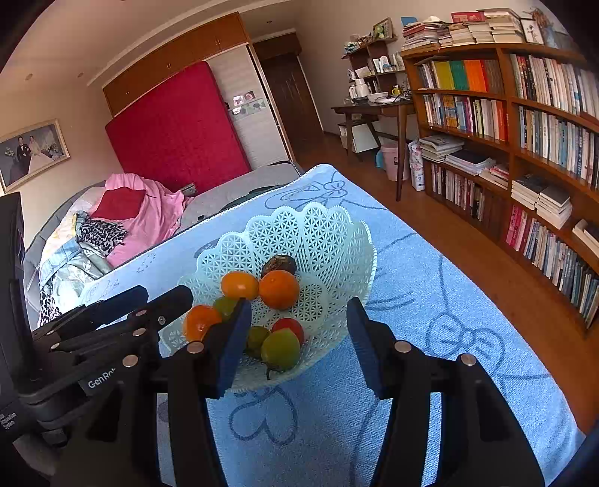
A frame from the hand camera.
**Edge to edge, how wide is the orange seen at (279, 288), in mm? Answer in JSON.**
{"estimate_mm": 38}

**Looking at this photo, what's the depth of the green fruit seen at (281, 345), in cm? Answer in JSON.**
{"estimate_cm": 14.9}

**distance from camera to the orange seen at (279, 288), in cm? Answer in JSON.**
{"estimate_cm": 20.8}

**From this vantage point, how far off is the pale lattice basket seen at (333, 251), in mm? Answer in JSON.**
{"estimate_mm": 237}

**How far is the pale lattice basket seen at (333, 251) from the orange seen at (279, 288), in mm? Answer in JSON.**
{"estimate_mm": 70}

